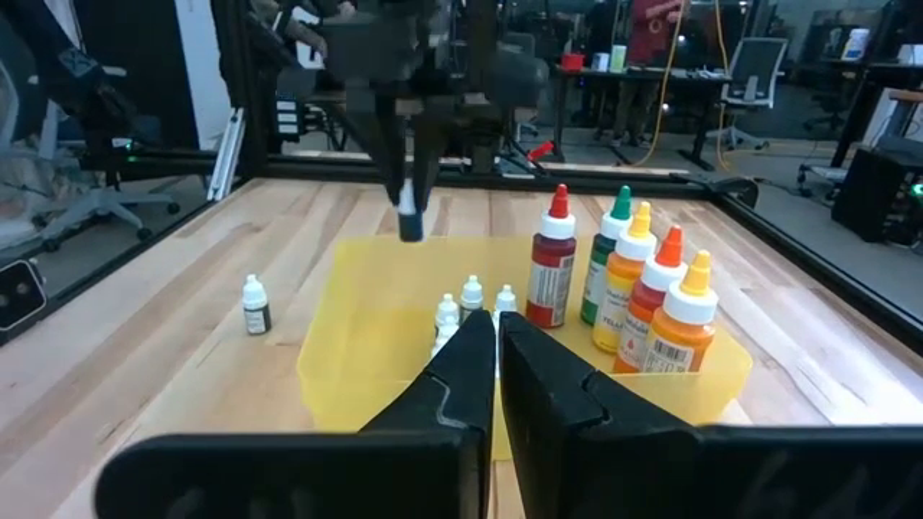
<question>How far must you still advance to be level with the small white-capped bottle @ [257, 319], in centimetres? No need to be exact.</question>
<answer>23 centimetres.</answer>
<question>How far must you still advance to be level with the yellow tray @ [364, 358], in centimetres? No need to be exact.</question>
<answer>21 centimetres.</answer>
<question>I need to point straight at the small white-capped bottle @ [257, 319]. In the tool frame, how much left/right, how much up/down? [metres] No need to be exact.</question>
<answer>0.17 metres left / 0.12 metres down.</answer>
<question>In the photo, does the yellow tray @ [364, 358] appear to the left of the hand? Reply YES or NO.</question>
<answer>YES.</answer>
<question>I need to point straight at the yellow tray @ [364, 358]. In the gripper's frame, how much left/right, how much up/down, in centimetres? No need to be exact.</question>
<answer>8 centimetres left / 14 centimetres down.</answer>
